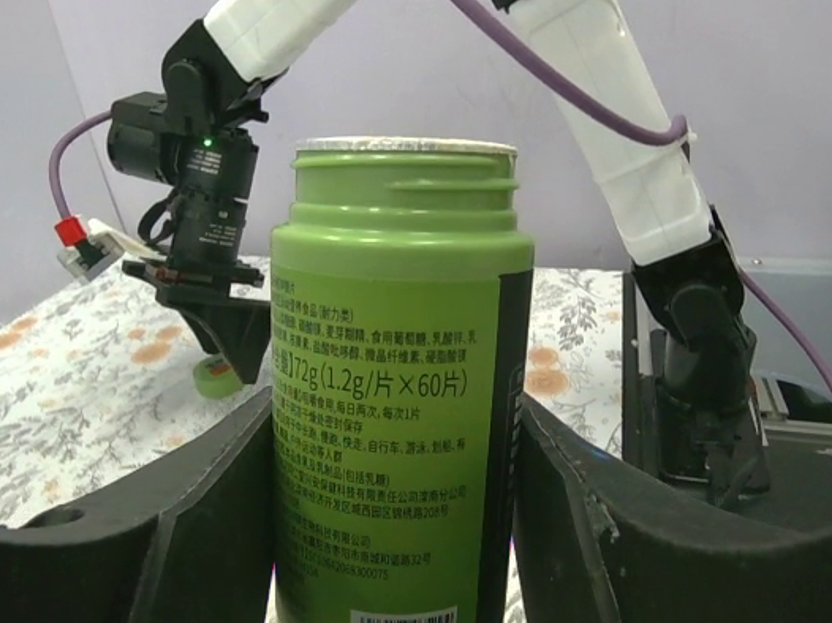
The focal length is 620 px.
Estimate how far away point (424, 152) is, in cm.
9.6
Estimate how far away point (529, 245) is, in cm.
10.7
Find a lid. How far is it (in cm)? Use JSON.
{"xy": [440, 147], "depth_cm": 9.6}
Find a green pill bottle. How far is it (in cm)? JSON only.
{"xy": [402, 261], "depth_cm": 9.5}
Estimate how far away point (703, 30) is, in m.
0.615
